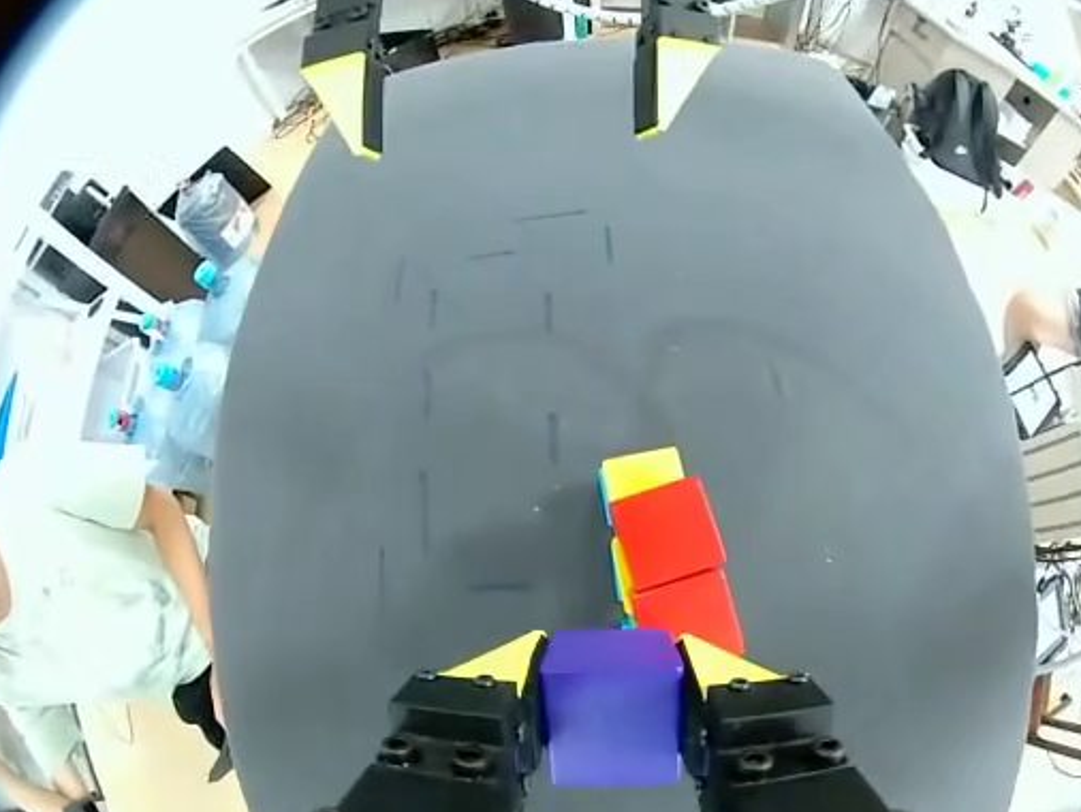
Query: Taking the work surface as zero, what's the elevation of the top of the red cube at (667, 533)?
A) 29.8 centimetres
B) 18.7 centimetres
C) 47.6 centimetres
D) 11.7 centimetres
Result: D
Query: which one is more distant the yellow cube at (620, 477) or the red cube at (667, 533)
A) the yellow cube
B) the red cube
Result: A
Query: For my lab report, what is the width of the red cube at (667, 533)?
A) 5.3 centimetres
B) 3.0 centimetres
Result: B
